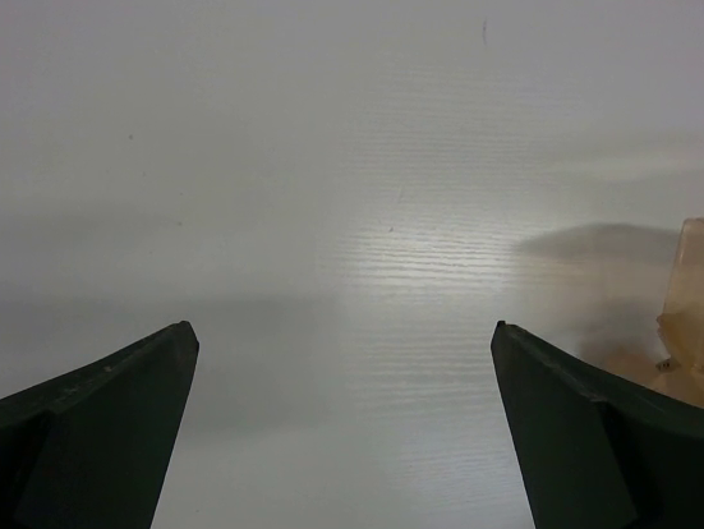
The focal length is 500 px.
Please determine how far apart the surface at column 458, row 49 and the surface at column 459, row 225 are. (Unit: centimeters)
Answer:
10.6 cm
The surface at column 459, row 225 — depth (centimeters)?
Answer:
30.1 cm
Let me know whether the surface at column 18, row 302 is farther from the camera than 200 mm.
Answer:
Yep
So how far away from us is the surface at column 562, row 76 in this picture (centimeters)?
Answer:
31.2 cm
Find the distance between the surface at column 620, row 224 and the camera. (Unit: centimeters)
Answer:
31.9 cm
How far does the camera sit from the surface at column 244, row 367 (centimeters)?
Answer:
28.0 cm
